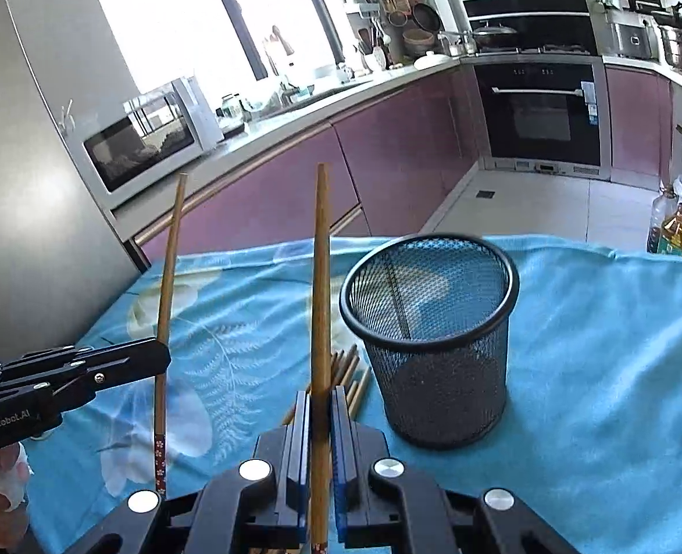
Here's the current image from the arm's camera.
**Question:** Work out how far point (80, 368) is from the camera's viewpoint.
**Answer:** 13.5 centimeters

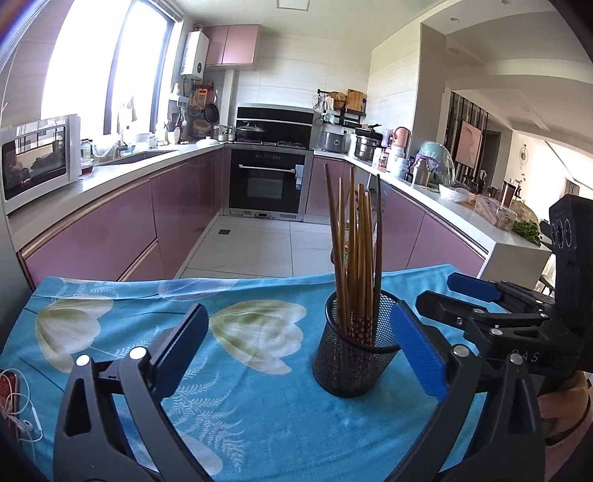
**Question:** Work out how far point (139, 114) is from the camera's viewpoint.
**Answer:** 146.0 centimeters

